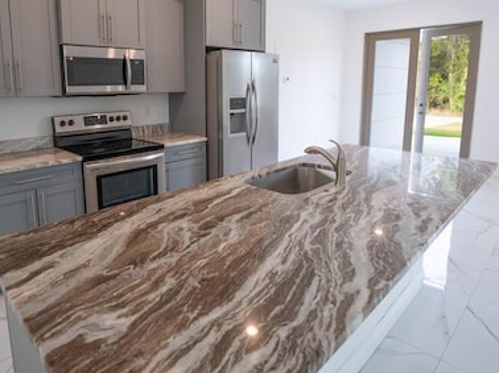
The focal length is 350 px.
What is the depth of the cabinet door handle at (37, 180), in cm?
237.5
